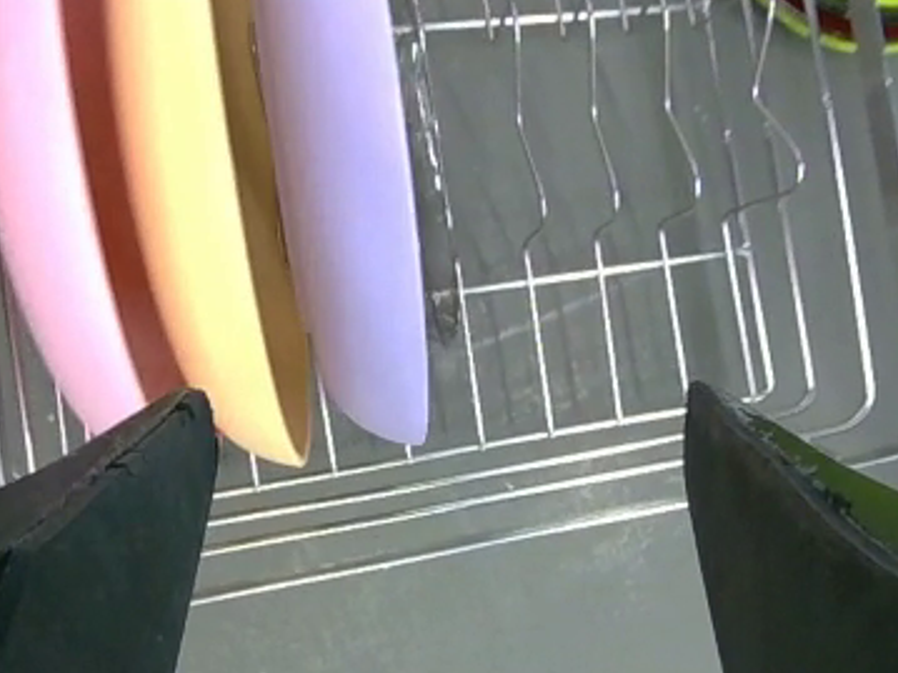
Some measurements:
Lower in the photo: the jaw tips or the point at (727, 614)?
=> the point at (727, 614)
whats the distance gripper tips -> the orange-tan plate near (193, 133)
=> 88 mm
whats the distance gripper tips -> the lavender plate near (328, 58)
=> 93 mm
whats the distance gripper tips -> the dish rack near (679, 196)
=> 317 mm
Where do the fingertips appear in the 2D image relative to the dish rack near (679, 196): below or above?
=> below
